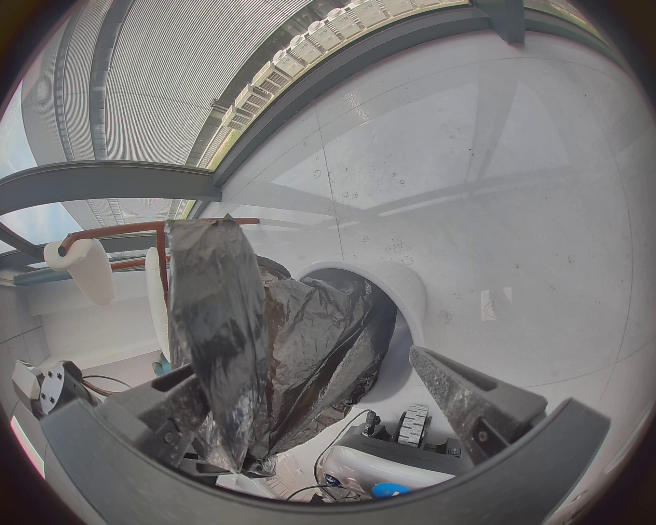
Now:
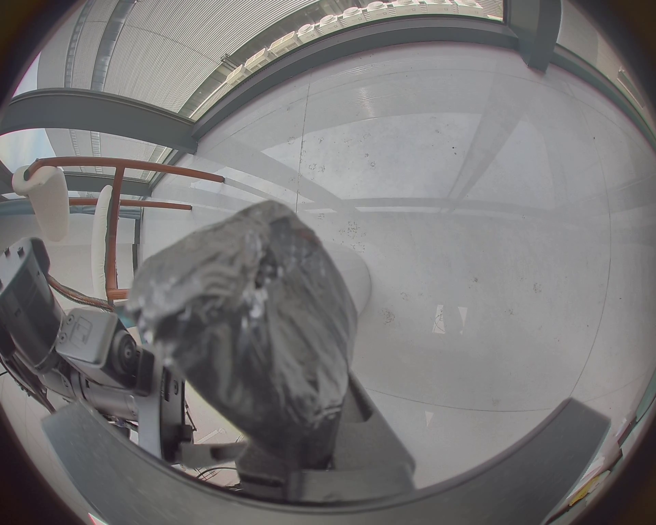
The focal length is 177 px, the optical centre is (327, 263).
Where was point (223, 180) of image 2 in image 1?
[258, 221]
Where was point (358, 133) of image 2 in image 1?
[380, 154]
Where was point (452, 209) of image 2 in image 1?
[482, 207]
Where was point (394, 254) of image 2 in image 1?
[440, 259]
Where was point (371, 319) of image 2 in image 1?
[431, 322]
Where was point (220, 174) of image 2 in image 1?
[253, 216]
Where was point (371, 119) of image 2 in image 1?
[388, 138]
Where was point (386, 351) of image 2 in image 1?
[450, 348]
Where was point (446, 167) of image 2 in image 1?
[468, 170]
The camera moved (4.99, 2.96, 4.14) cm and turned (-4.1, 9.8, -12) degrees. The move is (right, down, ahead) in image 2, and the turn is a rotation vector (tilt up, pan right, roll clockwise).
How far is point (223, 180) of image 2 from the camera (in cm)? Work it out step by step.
Match in image 1: (258, 221)
Lens distortion: too large to triangulate
Depth by eye ≈ 60.7 cm
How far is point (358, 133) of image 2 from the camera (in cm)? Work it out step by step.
Match in image 1: (380, 154)
Lens distortion: too large to triangulate
Depth by eye ≈ 35.3 cm
